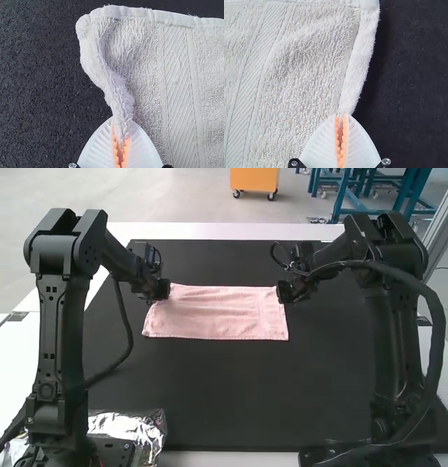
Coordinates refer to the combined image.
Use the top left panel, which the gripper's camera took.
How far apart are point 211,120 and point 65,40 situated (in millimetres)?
108

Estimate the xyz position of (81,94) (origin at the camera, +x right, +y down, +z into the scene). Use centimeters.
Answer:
(-1.8, 0.6, 11.2)

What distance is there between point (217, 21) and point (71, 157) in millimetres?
140

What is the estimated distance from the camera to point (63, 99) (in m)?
0.111

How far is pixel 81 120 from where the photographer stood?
0.354ft

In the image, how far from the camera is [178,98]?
0.117 m

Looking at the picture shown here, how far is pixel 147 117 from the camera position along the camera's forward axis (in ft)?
0.377

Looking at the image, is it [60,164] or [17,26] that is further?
[17,26]

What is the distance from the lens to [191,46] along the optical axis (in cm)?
12.6

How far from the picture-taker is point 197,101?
0.384 feet

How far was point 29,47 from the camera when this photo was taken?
0.120m

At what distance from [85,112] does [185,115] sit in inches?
2.39

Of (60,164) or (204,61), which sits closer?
(60,164)

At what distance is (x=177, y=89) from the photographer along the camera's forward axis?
4.67 inches

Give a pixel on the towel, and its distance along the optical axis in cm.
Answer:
(141, 60), 12.3 cm

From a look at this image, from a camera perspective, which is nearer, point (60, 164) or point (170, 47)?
point (60, 164)

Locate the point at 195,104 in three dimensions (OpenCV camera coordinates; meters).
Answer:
(0.053, 0.013, 0.117)

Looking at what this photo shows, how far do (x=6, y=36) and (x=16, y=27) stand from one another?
1.1cm
